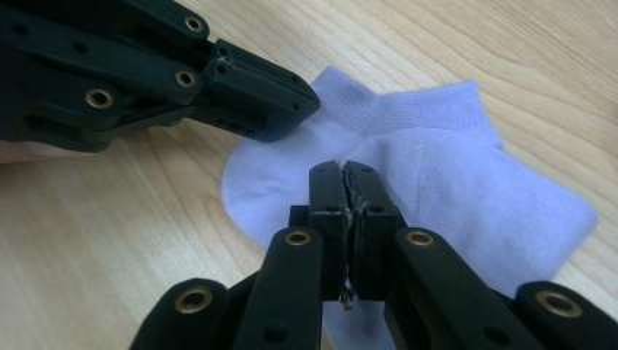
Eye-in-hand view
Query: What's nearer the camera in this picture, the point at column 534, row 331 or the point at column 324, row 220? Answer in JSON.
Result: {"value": "point at column 534, row 331"}
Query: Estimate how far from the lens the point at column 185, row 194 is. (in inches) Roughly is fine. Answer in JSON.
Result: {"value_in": 5}
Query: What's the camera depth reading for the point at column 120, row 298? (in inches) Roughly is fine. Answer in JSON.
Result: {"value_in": 5}
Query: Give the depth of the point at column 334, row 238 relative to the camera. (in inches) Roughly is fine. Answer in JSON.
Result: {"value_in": 3}
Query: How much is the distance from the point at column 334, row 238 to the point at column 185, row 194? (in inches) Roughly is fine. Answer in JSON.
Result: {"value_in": 3}
